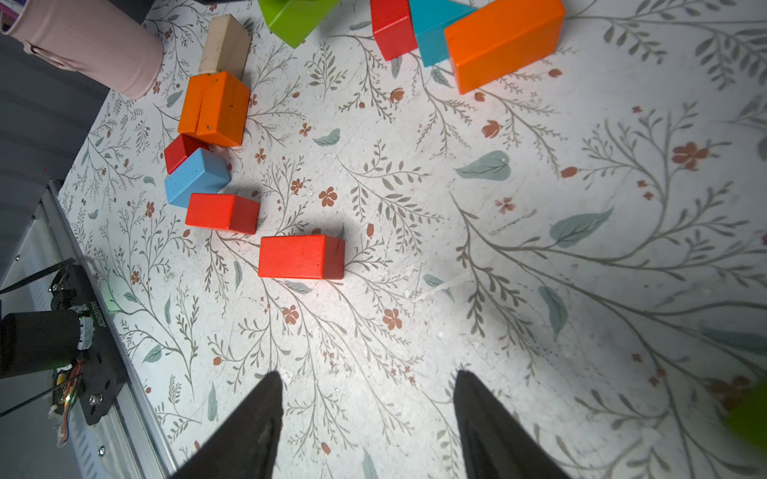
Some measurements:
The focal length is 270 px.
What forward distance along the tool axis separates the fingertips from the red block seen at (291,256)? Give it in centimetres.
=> The red block seen at (291,256): 10.4cm.
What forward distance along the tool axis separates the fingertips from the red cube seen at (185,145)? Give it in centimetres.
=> The red cube seen at (185,145): 21.2cm.
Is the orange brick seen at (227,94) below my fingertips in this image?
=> No.
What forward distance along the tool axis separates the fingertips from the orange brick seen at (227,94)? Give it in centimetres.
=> The orange brick seen at (227,94): 22.6cm.
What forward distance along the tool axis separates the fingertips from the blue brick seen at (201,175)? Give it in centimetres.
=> The blue brick seen at (201,175): 18.5cm.
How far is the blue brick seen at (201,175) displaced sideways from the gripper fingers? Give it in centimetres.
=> 16.2cm left, more or less.
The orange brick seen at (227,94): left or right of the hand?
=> The answer is left.
